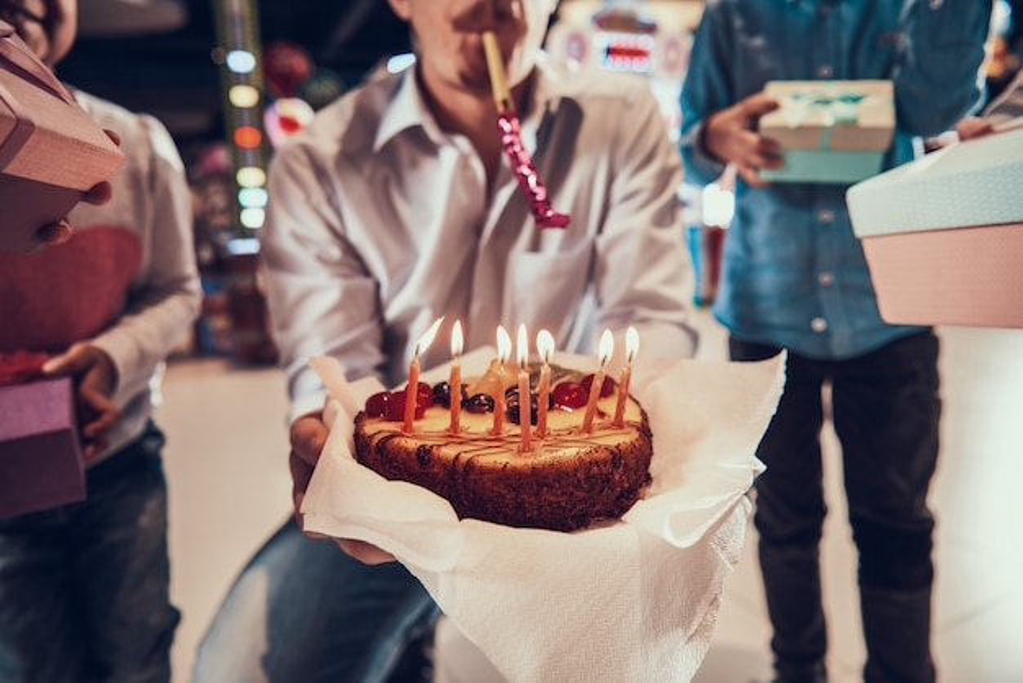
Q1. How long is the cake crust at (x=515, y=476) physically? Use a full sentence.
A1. Taking its longest dimension, the cake crust at (x=515, y=476) measures about 22.0 centimetres.

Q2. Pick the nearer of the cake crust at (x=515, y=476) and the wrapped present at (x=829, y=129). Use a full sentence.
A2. Weighing the cake crust at (x=515, y=476) against the wrapped present at (x=829, y=129) for camera distance, the nearer is the cake crust.

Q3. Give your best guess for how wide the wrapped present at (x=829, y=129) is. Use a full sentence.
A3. The wrapped present at (x=829, y=129) is roughly 13.1 centimetres across.

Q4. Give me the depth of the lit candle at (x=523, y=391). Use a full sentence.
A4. The camera is separated from the lit candle at (x=523, y=391) by 72.4 centimetres.

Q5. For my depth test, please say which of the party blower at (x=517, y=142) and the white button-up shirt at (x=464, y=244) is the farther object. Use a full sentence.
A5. Checking the party blower at (x=517, y=142) against the white button-up shirt at (x=464, y=244), the farther from the camera turns out to be the white button-up shirt.

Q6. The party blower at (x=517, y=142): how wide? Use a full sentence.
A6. In reality, the party blower at (x=517, y=142) is 1.7 centimetres wide.

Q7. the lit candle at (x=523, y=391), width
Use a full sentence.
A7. Edge to edge, the lit candle at (x=523, y=391) spans 0.7 centimetres.

